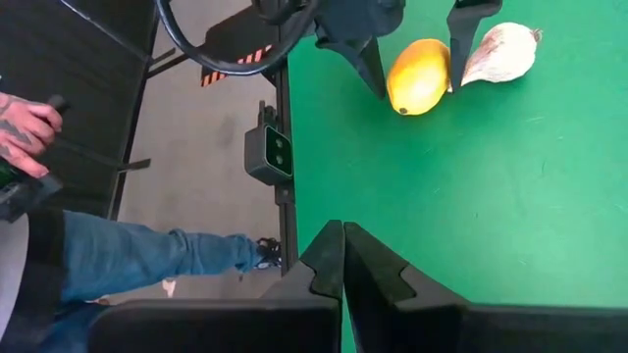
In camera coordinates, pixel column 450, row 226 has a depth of 9.4 in.
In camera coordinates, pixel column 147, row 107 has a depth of 82.9 in.
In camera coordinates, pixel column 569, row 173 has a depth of 8.6 in.
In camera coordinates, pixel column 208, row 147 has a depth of 65.8 in.
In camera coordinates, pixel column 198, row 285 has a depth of 54.7 in.
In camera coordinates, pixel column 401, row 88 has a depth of 9.9 in.
